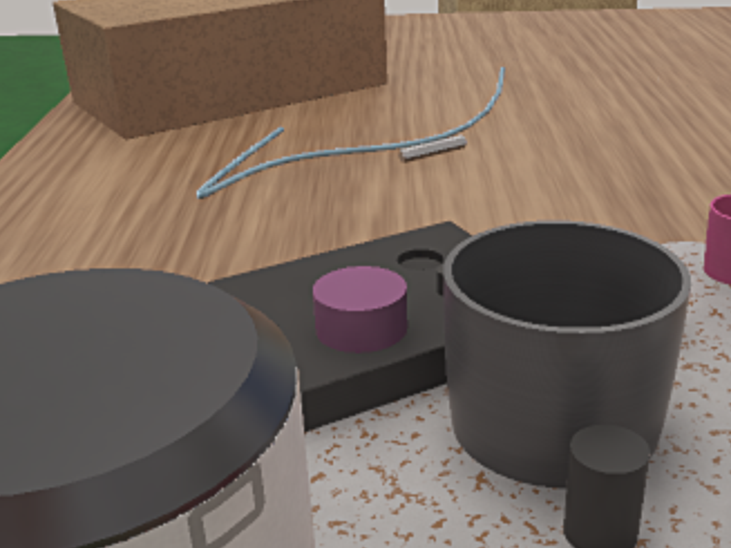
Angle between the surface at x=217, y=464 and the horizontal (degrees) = 46
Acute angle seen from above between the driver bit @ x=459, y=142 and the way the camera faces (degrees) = 61
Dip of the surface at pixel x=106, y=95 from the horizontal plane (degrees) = 89
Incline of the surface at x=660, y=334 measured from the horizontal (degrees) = 90
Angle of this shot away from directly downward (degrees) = 63
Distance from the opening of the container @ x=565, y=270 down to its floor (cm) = 6
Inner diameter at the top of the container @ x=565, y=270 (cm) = 7
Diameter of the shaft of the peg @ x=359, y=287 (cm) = 3
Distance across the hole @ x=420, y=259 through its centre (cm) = 2
